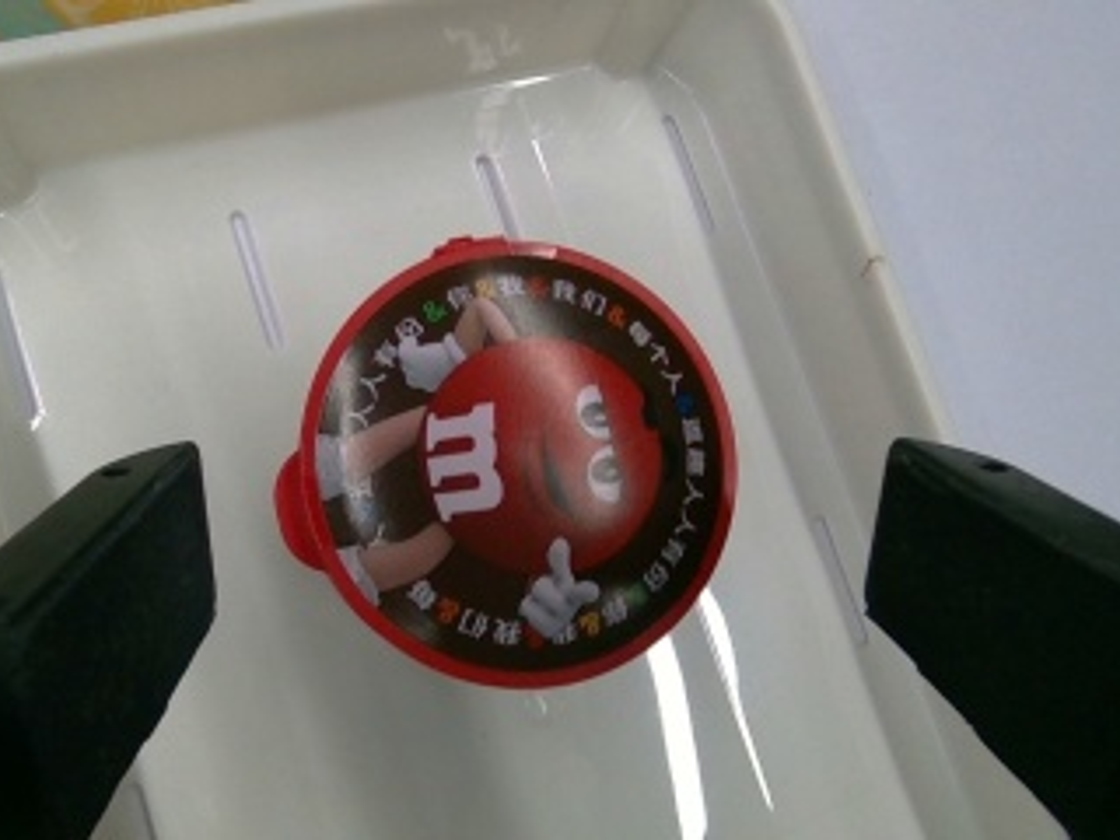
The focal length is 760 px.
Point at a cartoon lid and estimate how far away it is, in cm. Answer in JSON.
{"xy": [505, 481], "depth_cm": 10.5}
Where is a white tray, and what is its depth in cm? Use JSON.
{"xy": [113, 204], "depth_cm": 17.7}
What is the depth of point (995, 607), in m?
0.075
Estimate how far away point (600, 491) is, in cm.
10.8
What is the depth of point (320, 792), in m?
0.168
